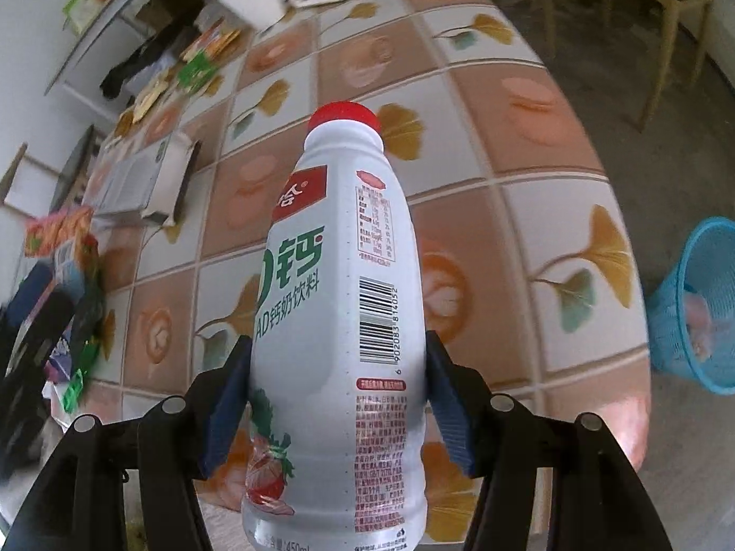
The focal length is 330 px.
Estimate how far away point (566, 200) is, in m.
0.13
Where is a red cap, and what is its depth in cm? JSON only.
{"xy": [344, 115], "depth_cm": 14.3}
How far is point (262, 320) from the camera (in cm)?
10.3
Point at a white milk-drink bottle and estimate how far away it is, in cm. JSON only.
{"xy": [339, 334], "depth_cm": 9.1}
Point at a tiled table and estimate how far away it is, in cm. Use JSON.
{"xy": [524, 158], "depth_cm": 14.2}
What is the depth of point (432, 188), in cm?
15.8
